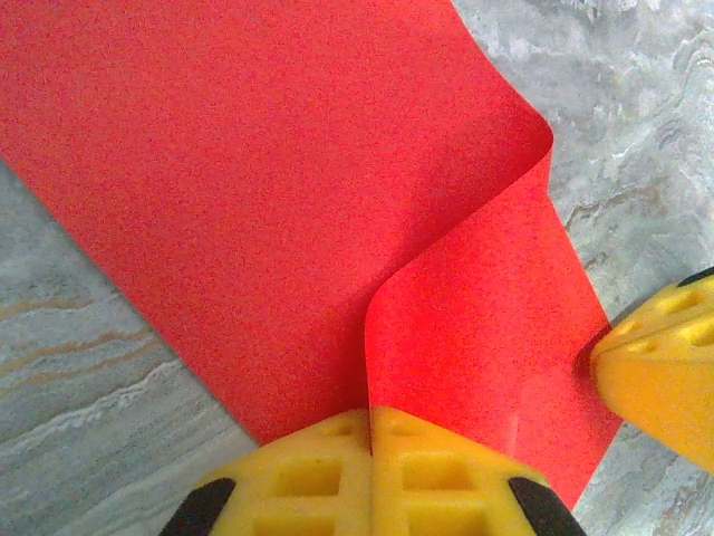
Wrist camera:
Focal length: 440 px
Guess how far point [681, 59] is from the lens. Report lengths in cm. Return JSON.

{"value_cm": 15.9}

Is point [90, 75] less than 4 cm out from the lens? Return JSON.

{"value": false}

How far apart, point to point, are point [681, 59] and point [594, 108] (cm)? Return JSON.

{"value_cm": 5.8}

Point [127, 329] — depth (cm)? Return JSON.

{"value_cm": 7.3}

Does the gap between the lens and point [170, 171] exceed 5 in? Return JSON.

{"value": false}

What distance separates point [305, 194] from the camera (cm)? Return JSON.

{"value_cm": 8.8}

